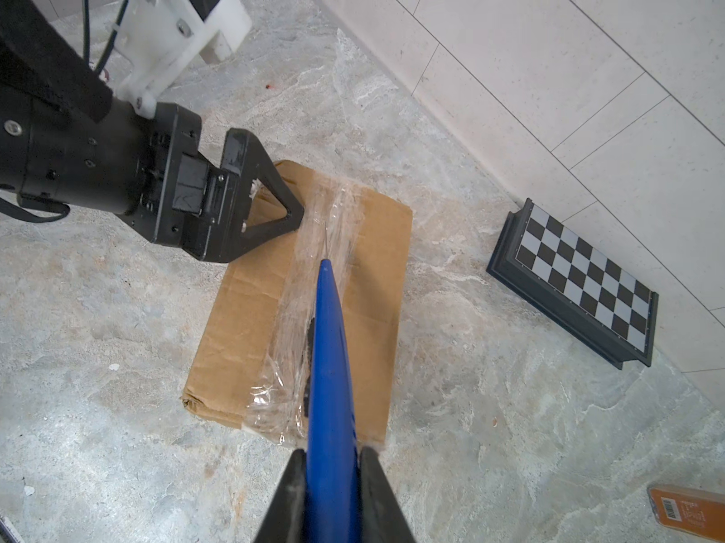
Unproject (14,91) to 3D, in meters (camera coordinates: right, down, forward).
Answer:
(-0.137, -0.067, 0.110)

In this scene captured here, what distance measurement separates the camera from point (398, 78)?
594 millimetres

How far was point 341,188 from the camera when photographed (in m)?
0.249

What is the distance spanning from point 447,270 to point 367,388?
29.8cm

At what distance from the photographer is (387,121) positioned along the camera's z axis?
530 millimetres

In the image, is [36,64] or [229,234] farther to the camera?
[229,234]

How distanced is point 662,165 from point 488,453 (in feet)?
1.342

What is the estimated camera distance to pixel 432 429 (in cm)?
36.8

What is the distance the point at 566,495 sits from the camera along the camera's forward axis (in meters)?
0.399

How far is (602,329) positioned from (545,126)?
0.287 metres

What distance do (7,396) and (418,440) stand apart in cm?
41.7

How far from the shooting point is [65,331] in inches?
10.66

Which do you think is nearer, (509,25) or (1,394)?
(1,394)

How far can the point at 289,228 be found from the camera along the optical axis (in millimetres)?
215

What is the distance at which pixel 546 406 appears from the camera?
43.6cm

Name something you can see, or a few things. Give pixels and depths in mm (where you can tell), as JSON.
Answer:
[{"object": "blue cutter", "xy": [329, 352]}, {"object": "express box", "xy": [246, 319], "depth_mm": 190}, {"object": "table", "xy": [72, 329], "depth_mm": 273}]

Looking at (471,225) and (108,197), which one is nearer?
(108,197)

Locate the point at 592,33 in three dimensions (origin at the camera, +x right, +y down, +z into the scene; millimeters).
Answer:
(270, -264, 425)
